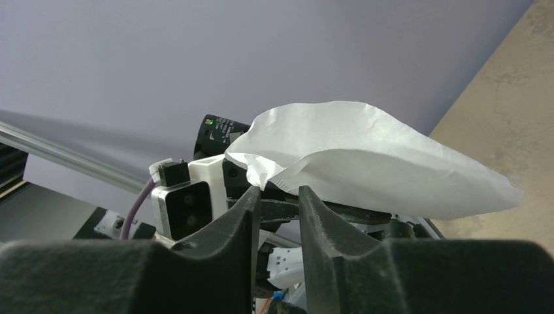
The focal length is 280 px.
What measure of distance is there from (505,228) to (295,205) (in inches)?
15.82

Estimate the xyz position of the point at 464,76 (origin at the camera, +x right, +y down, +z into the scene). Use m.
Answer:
(0.409, -0.191, 0.630)

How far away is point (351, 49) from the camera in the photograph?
1.963ft

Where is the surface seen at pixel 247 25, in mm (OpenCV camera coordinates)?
(-69, -273, 566)

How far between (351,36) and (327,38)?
4.9cm

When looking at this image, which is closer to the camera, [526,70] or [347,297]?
[347,297]

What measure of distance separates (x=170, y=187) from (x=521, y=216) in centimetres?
48.0

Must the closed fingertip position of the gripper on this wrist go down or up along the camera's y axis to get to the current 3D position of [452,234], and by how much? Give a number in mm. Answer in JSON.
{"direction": "down", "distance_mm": 114}

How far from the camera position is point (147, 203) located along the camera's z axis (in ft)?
2.743

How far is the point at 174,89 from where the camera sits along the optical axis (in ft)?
2.008

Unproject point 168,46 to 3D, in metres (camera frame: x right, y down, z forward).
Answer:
(-0.231, -0.233, 0.573)

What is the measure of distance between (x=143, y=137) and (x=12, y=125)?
28.1 centimetres

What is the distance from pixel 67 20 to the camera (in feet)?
1.776

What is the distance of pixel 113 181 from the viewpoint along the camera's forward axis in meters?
0.669

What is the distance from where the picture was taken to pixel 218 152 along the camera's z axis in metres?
0.294

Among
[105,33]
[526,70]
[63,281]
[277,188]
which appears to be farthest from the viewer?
[105,33]

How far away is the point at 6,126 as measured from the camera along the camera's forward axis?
0.603 metres

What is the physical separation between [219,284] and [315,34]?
1.970ft

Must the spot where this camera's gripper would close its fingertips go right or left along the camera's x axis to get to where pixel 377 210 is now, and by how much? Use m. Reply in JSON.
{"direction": "right", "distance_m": 0.061}

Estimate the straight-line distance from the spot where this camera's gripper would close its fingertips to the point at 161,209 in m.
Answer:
0.115

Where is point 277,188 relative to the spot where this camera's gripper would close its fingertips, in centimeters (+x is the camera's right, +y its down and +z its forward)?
(-0.1, 0.4, 4.8)

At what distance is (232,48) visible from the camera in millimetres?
583

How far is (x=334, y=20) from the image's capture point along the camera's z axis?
57.3cm

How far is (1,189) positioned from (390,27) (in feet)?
12.367

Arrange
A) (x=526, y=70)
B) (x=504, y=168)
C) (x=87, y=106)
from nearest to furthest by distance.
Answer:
(x=504, y=168) → (x=526, y=70) → (x=87, y=106)

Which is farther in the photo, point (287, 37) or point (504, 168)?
point (287, 37)

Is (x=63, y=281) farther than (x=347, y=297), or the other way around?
(x=347, y=297)
